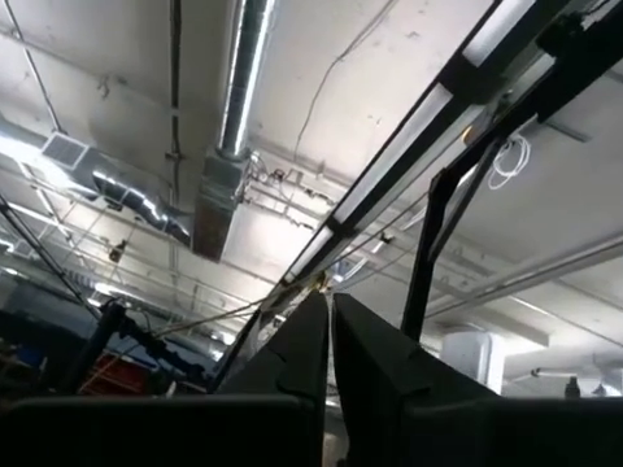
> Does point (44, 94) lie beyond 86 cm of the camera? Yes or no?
yes
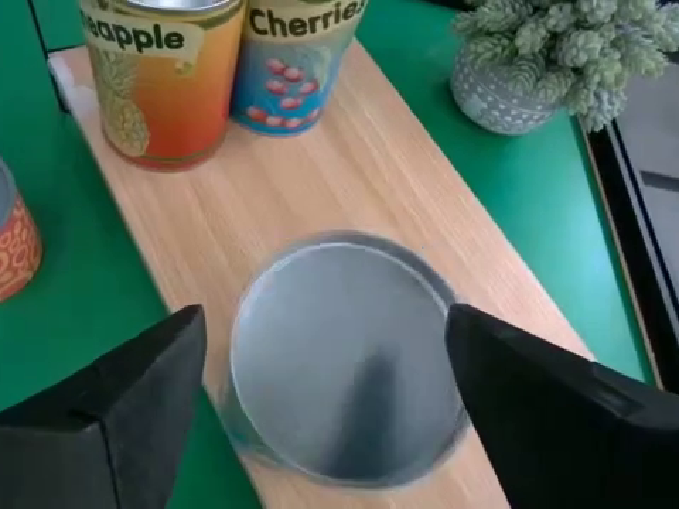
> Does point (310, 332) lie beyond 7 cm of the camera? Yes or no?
yes
